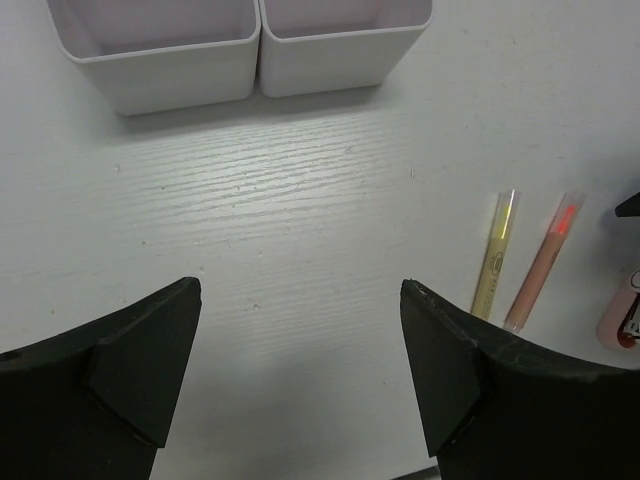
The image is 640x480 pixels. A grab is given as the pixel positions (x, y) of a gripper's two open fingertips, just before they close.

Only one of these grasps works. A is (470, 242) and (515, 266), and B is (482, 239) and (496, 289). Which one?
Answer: A

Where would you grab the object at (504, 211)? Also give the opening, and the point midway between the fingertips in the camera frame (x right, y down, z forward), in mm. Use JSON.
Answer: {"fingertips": [[472, 246], [511, 261]], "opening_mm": 33, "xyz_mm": [131, 8, 284]}

